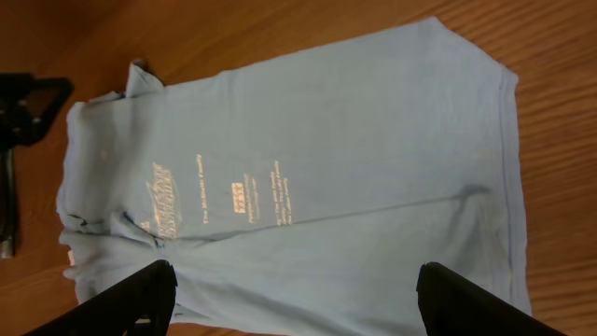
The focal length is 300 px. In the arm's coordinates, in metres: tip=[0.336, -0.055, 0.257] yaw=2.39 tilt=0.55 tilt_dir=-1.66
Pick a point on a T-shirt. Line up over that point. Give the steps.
T-shirt: at (310, 172)
Where the gripper would land: (379, 196)
Offset right in the picture ~ -0.083 m
Offset up in the picture ~ 0.028 m
Picture right, in the arm's axes = (cos(yaw), sin(yaw)) = (cos(2.39), sin(2.39)) = (-0.731, 0.683)
Picture up, in the arm's axes = (-sin(yaw), cos(yaw)) = (-0.683, -0.731)
Move = offset right * picture right + offset up * picture up = -0.083 * (-0.731, 0.683) + 0.028 * (-0.683, -0.731) = (0.042, -0.077) m
Goal = tip + move = (0.336, -0.055) + (0.042, -0.077) = (0.378, -0.132) m
Length of the move = sqrt(0.042**2 + (-0.077)**2) = 0.088 m
Already lined up (within 0.02 m)? 0.088 >= 0.02, so no
